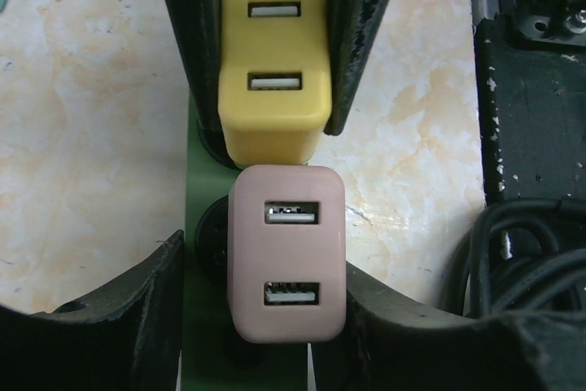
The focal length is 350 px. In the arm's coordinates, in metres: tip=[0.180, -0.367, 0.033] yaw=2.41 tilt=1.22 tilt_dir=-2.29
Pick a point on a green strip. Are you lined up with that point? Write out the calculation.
Green strip: at (211, 374)
Going straight down, the gripper lands at: (246, 241)
Offset right in the picture ≈ -0.011 m
Offset up in the picture ≈ -0.049 m
Picture right, in the arm's axes = (cos(yaw), sin(yaw)) = (cos(2.41), sin(2.41)) = (-0.744, 0.668)
Picture up, in the arm's axes = (-sin(yaw), cos(yaw)) = (-0.668, -0.744)
Move = offset right × picture right + offset up × picture up = -0.011 × (-0.744, 0.668) + (-0.049) × (-0.668, -0.744) = (0.041, 0.029) m
Target = tip + move = (0.180, -0.367) + (0.041, 0.029) = (0.221, -0.338) m
Distance to move = √(0.041² + 0.029²) = 0.050 m
Lined up (within 0.02 m)? 0.050 ≥ 0.02, so no
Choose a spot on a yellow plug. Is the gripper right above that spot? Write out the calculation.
Yellow plug: at (275, 87)
Going straight down, the gripper lands at: (246, 241)
Offset right in the picture ≈ 0.009 m
Offset up in the picture ≈ 0.018 m
Picture right, in the arm's axes = (cos(yaw), sin(yaw)) = (cos(2.41), sin(2.41)) = (-0.744, 0.668)
Picture up, in the arm's axes = (-sin(yaw), cos(yaw)) = (-0.668, -0.744)
Move = offset right × picture right + offset up × picture up = 0.009 × (-0.744, 0.668) + 0.018 × (-0.668, -0.744) = (-0.019, -0.007) m
Target = tip + move = (0.180, -0.367) + (-0.019, -0.007) = (0.161, -0.374) m
Distance to move = √((-0.019)² + (-0.007)²) = 0.02025 m
Lined up (within 0.02 m)? 0.02025 ≥ 0.02, so no
